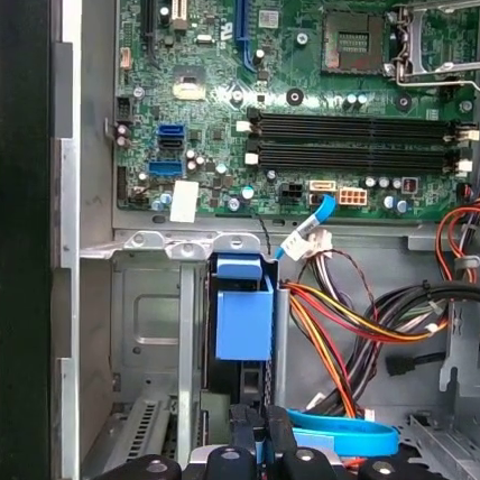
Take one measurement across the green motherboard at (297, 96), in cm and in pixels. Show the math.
True size ~ 24.4 cm
Endpoints: (116, 93), (473, 100)
Size in pixels = sqrt((473 - 116)**2 + (100 - 93)**2) = 357 px
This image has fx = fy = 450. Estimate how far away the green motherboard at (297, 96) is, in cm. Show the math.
Depth = focal length * true size / size in pixels = 450 * 24.4 / 357 = 30.8 cm
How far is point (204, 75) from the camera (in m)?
0.297
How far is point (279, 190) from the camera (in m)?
0.297
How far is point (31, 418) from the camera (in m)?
0.151
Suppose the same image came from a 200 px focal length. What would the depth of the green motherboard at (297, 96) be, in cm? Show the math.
Depth = focal length * true size / size in pixels = 200 * 24.4 / 357 = 13.7 cm
